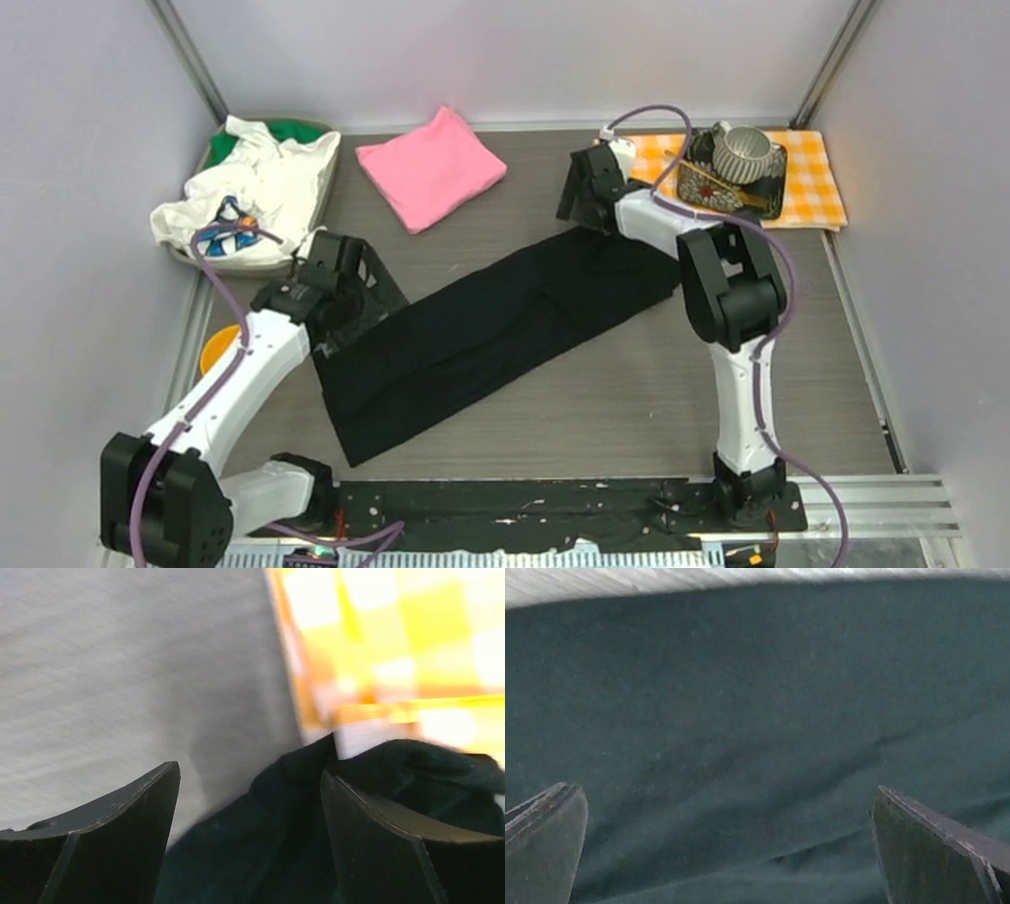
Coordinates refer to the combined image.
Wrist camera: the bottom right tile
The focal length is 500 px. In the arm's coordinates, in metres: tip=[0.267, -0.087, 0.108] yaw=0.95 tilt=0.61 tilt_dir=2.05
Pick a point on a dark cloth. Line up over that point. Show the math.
Dark cloth: at (749, 735)
Going straight down, the gripper lands at: (668, 711)
Offset right in the picture ≈ 0.041 m
Offset up in the picture ≈ -0.016 m
Picture right, in the arm's axes = (cos(yaw), sin(yaw)) = (cos(0.95), sin(0.95)) = (0.582, 0.813)
Picture up, in the arm's axes = (-sin(yaw), cos(yaw)) = (-0.813, 0.582)
Move = offset right * picture right + offset up * picture up = 0.041 * (0.582, 0.813) + (-0.016) * (-0.813, 0.582) = (0.037, 0.024) m
New position = tip + move = (0.267, -0.087) + (0.037, 0.024) = (0.304, -0.063) m
Length of the move = sqrt(0.037^2 + 0.024^2) = 0.044 m
Lined up before the move (within 0.02 m)? 0.044 >= 0.02, so no
